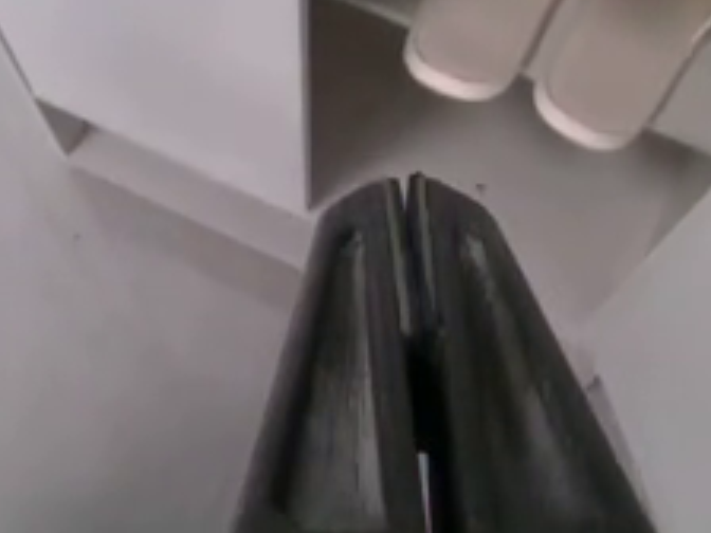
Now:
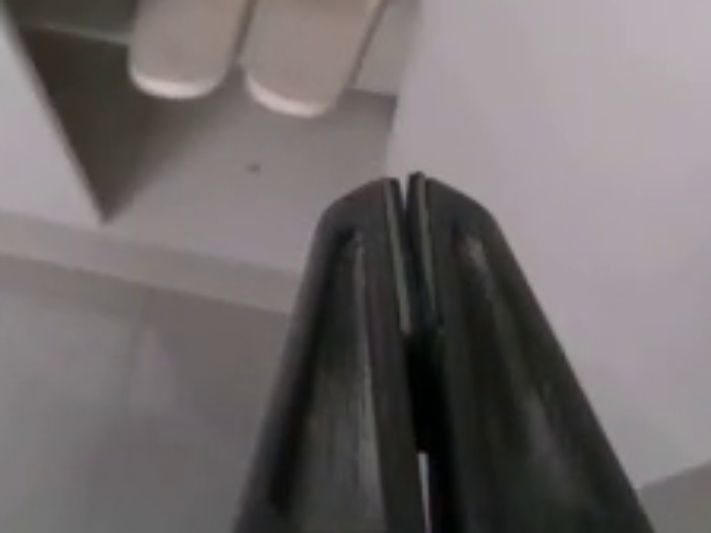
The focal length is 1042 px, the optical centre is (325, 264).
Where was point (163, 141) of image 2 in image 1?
[386, 137]
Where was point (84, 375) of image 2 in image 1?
[239, 363]
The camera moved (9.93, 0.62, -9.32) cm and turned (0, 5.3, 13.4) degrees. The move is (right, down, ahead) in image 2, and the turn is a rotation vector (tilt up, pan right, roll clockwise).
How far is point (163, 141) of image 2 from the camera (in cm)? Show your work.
Match in image 1: (386, 137)
Lens distortion: small
Corrected for the turn = (386, 137) rotated by (0, -5.3, -13.4) degrees = (259, 138)
Parallax in x = 259 - 163 = 96 px
Pixels from centre = 259 - 325 = -66 px
Depth = (focal length * move right - pixels from centre * move ahead) / parallax = (1042 * 9.93 - (-66) * (-9.32)) / 96 = (10347.06 - 615.12) / 96 = 9731.94 / 96 = 101.4 cm
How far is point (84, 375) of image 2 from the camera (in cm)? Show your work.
Match in image 1: (239, 363)
Lens distortion: small
Corrected for the turn = (239, 363) rotated by (0, -5.3, -13.4) degrees = (168, 393)
Parallax in x = 168 - 84 = 84 px
Pixels from centre = 168 - 325 = -157 px
Depth = (focal length * move right - pixels from centre * move ahead) / parallax = (1042 * 9.93 - (-157) * (-9.32)) / 84 = (10347.06 - 1463.24) / 84 = 8883.82 / 84 = 105.8 cm
